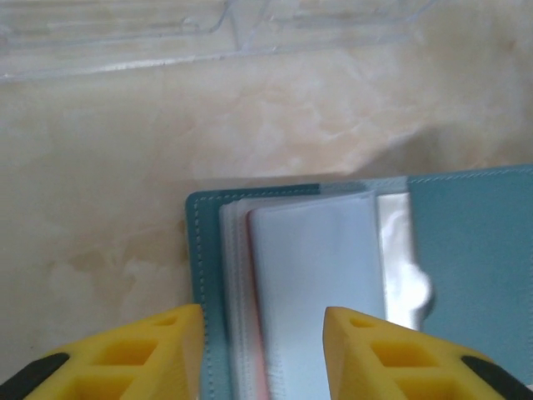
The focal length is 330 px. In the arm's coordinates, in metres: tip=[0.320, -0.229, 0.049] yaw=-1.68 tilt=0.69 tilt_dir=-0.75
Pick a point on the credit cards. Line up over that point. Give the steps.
Credit cards: pixel (308, 283)
Going straight down, the gripper lands at: (232, 304)
Offset right in the picture ≈ 0.029 m
Offset up in the picture ≈ 0.006 m
Picture right, in the arm's axes = (cos(yaw), sin(yaw)) = (cos(-1.68), sin(-1.68)) = (-0.109, -0.994)
Picture up, in the arm's axes = (-sin(yaw), cos(yaw)) = (0.994, -0.109)
Move = offset right · picture right + offset up · picture up = 0.029 · (-0.109, -0.994) + 0.006 · (0.994, -0.109) = (0.003, -0.029) m
Target = tip + move = (0.320, -0.229) + (0.003, -0.029) = (0.323, -0.258) m
Length of the move = √(0.003² + (-0.029)²) = 0.029 m
Lined up already (within 0.02 m)? 0.029 ≥ 0.02, so no
